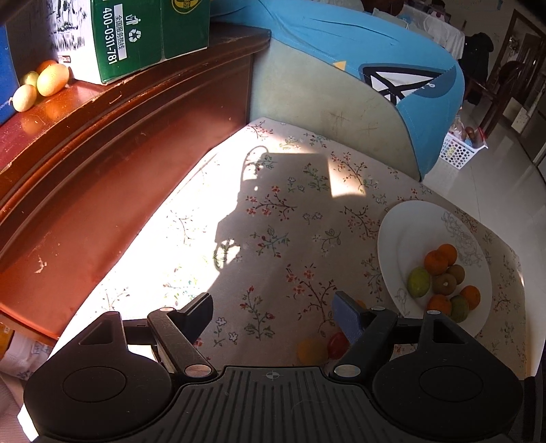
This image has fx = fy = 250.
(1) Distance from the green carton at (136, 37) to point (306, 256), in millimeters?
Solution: 268 mm
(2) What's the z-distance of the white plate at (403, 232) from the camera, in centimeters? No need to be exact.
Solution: 30 cm
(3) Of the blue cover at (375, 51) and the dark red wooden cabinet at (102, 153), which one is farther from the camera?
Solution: The blue cover
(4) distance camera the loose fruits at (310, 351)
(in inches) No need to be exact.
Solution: 8 in
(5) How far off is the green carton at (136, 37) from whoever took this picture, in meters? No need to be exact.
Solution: 0.13 m
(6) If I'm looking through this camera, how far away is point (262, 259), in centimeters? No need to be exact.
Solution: 27 cm
